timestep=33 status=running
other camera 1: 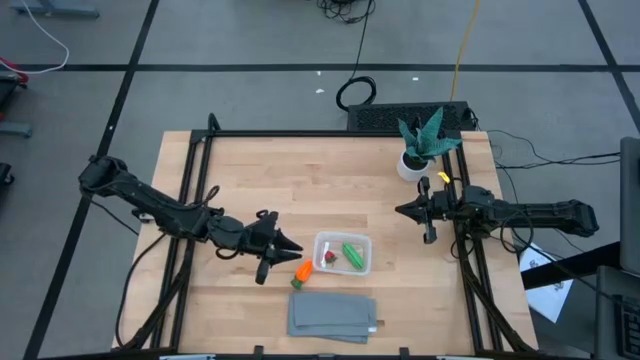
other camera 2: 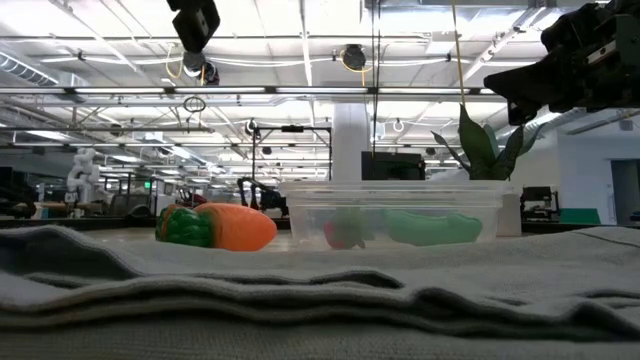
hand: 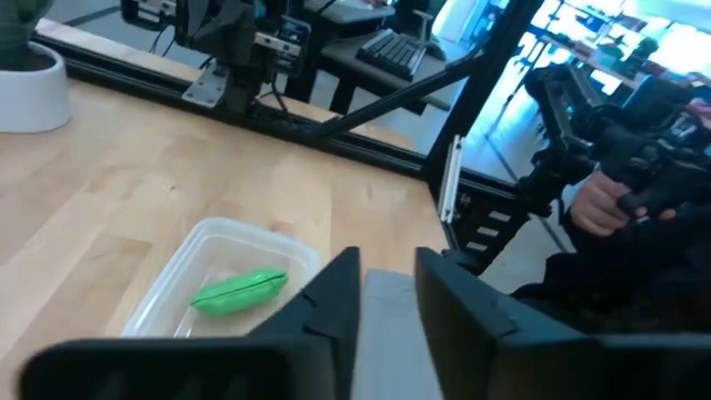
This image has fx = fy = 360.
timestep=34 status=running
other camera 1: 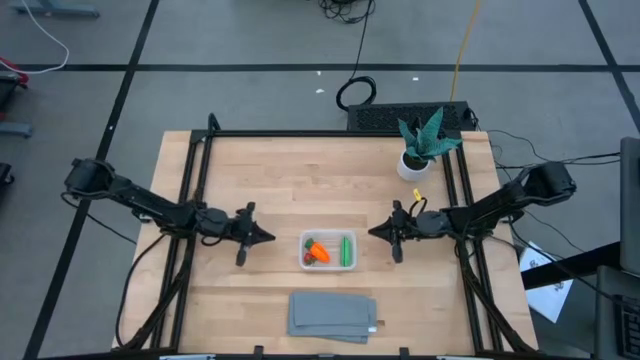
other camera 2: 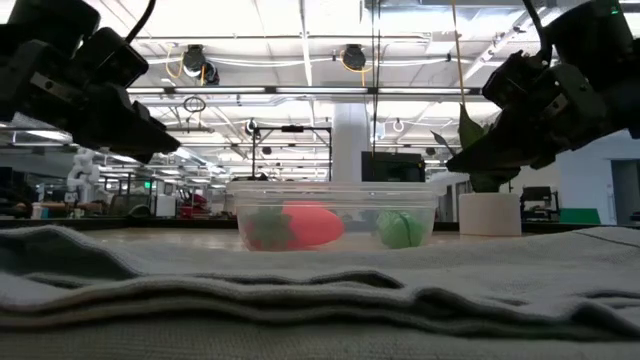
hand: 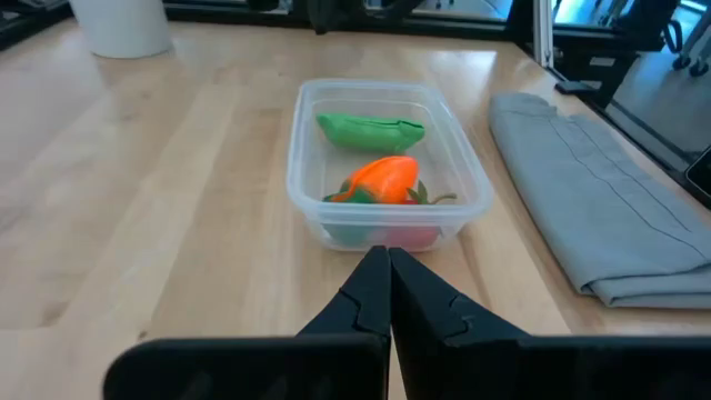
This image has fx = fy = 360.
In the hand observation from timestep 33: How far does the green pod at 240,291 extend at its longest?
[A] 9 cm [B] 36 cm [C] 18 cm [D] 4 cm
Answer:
[A] 9 cm
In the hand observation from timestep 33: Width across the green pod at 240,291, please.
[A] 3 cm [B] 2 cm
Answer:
[A] 3 cm
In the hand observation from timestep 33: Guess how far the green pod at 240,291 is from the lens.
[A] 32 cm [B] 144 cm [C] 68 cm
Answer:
[A] 32 cm
